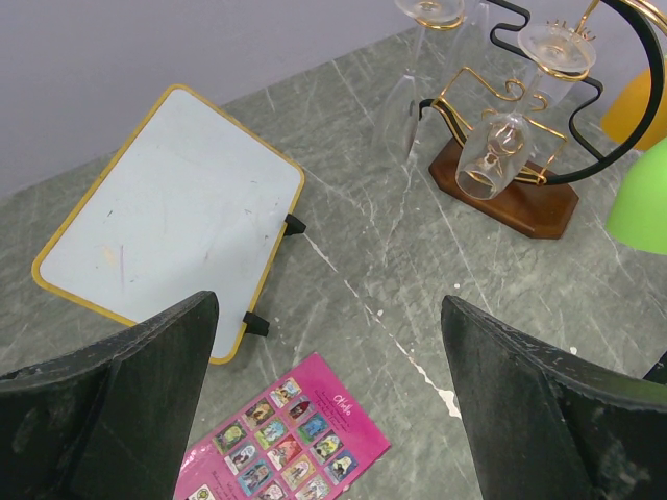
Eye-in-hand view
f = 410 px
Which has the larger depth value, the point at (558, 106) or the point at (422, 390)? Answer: the point at (558, 106)
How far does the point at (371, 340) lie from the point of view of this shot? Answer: Roughly 49.5 cm.
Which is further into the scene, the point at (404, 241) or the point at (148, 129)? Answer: The farther one is the point at (404, 241).
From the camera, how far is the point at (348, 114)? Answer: Approximately 70.1 cm.
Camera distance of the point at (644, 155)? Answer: 38.7 cm or so.
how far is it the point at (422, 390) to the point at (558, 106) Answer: About 60.1 cm apart.
